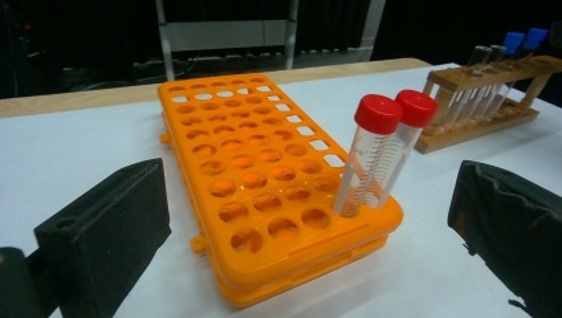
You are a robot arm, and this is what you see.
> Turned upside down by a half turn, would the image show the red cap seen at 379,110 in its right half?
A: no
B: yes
A: no
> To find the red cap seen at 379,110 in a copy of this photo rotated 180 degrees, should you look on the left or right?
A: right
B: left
B: left
